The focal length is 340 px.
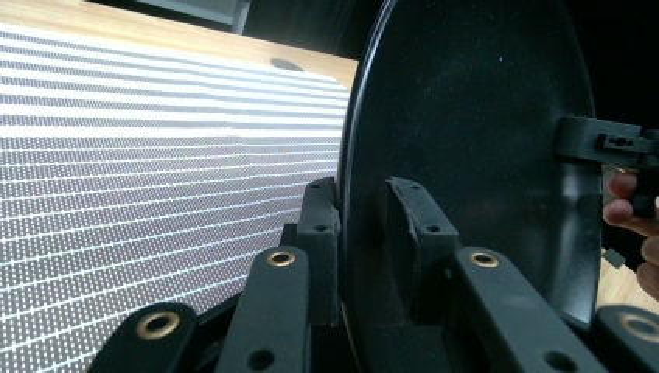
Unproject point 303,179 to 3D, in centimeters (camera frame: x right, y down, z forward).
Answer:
(-2.1, -0.6, 27.4)

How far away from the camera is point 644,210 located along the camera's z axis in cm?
20.4

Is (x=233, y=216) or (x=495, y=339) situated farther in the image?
(x=233, y=216)

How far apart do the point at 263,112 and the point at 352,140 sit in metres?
0.254

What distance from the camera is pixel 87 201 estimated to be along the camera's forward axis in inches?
6.95

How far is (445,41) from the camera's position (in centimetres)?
13.8

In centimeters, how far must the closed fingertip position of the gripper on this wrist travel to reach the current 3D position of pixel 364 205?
1.1

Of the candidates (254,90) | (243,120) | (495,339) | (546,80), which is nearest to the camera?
(495,339)

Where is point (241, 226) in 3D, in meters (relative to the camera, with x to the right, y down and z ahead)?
(-0.054, 0.024, 0.209)

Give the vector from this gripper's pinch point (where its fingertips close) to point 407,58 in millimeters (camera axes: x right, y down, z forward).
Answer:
(18, -54, 10)

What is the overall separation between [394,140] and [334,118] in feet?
0.916

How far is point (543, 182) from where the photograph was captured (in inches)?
7.45

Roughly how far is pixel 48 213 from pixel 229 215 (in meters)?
0.088

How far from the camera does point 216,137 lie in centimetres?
26.8

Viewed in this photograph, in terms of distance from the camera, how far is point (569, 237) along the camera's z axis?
0.642ft

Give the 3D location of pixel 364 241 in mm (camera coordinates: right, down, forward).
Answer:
(10, 16, 99)

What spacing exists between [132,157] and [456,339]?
21.5 centimetres

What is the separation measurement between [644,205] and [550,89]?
0.094 metres

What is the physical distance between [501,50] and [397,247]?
0.133 metres

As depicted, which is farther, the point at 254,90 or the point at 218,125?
the point at 254,90

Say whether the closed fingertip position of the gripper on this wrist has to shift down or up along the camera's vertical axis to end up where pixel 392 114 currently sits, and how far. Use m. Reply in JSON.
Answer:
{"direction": "up", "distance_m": 0.032}

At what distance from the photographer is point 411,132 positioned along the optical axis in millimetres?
131

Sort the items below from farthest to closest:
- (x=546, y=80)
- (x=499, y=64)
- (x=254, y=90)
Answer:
(x=254, y=90) > (x=546, y=80) > (x=499, y=64)

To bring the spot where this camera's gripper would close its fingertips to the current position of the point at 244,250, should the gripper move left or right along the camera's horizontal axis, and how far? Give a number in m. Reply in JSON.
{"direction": "left", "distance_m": 0.060}

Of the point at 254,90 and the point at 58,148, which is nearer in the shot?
the point at 58,148

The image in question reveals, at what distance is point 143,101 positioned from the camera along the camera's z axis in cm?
26.4

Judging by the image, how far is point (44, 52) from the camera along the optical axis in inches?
10.18
